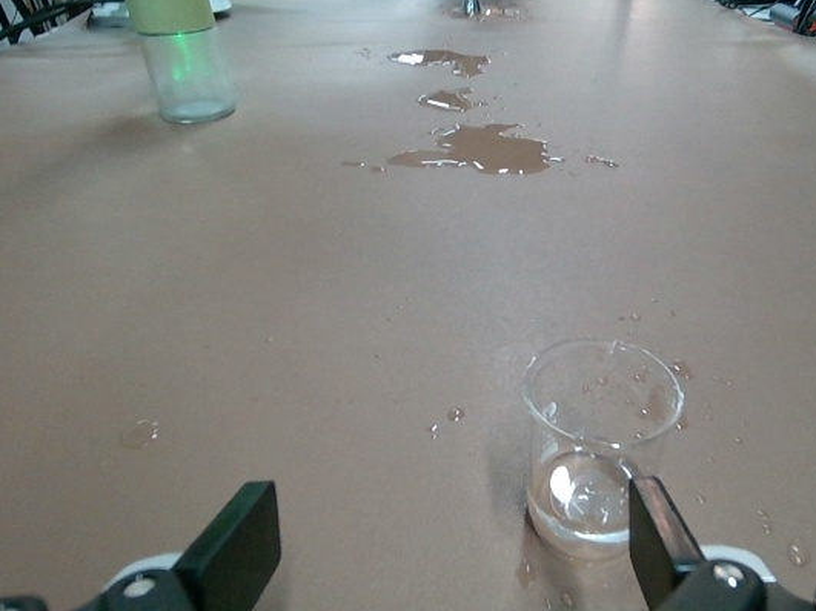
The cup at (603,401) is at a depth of 26.7 centimeters.
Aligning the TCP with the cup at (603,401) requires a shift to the right.
